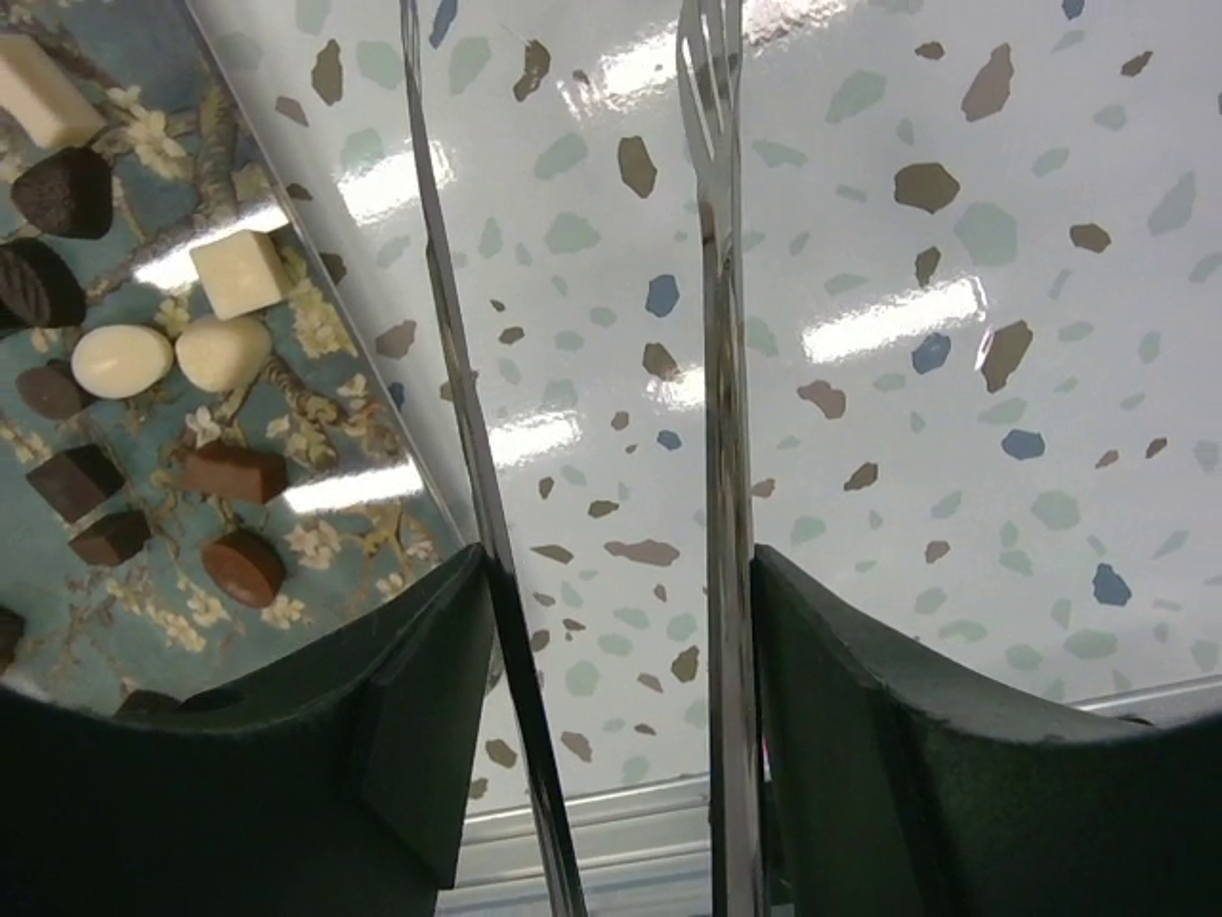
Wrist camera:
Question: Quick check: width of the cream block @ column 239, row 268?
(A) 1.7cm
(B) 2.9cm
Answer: B

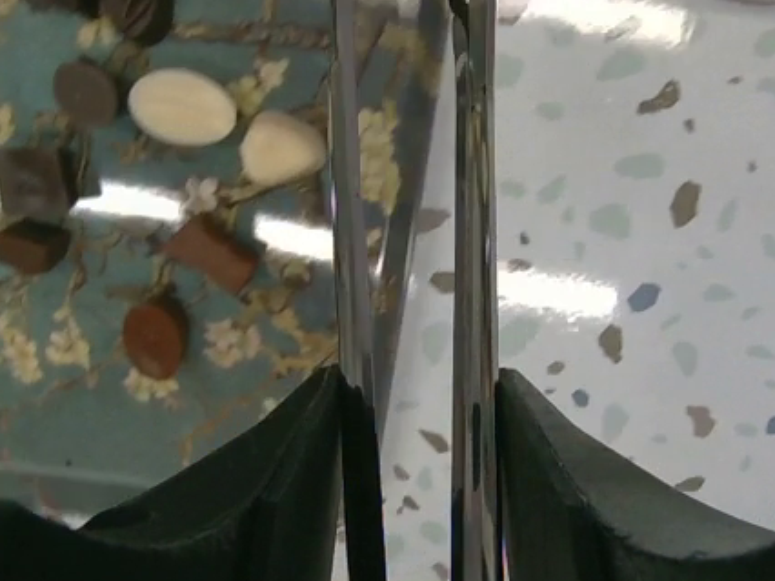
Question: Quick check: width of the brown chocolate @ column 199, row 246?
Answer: 1.8cm

